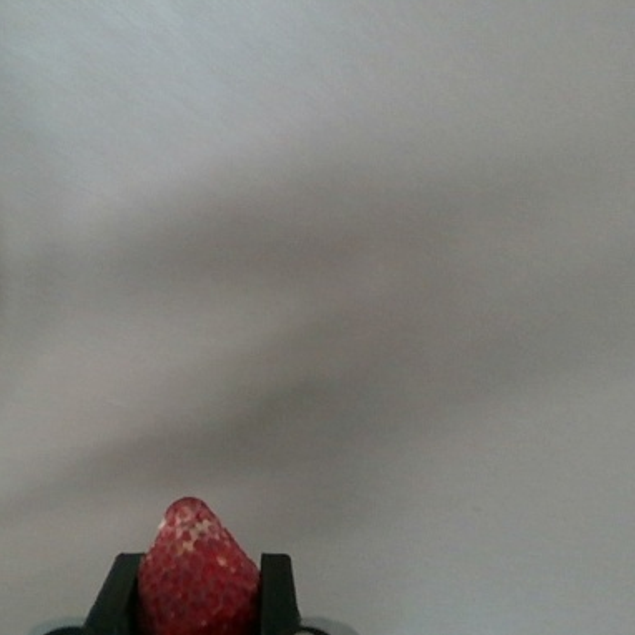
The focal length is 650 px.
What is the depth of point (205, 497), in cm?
25.4
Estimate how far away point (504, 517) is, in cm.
25.7
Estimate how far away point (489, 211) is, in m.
0.217
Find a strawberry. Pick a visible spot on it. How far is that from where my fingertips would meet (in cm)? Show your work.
Where the fingertips would meet: pixel (200, 591), depth ~ 16.4 cm
Strawberry: pixel (196, 580), depth ~ 13.4 cm
Forward = object depth - fingertip depth = 13.4 - 16.4 = -3.0 cm
Right of the fingertips ~ 0.1 cm
Down from the fingertips ~ -1.4 cm
Distance = sqrt(forward**2 + right**2 + down**2) = sqrt((-3.0)**2 + 0.1**2 + (-1.4)**2) = 3.3 cm
